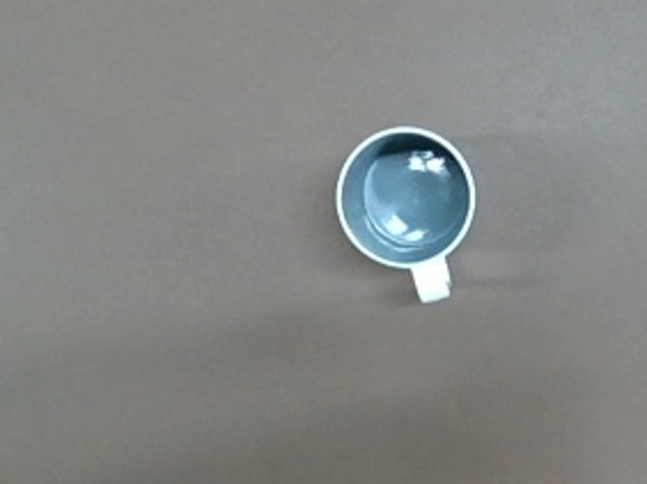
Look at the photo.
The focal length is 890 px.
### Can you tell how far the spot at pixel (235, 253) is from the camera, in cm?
64.6 cm

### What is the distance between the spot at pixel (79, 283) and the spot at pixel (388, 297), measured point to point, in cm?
22.1 cm

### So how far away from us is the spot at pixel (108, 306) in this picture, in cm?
66.5 cm

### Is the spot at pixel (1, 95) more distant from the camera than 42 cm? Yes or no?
Yes

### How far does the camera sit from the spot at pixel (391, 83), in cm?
61.6 cm

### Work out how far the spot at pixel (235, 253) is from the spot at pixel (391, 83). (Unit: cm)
16.1 cm

